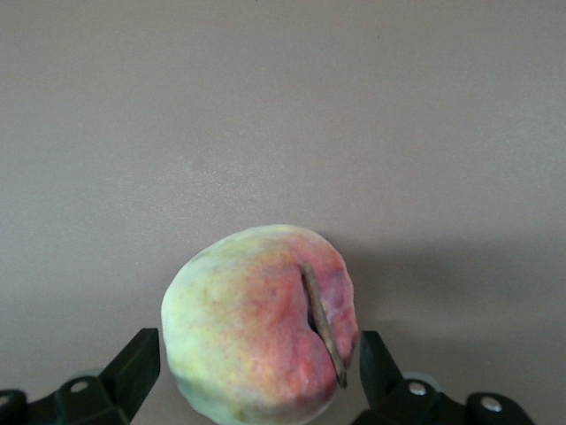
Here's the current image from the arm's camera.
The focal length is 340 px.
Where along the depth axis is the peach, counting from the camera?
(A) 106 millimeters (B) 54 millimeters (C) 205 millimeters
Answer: A
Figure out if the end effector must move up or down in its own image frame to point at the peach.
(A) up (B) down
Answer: A
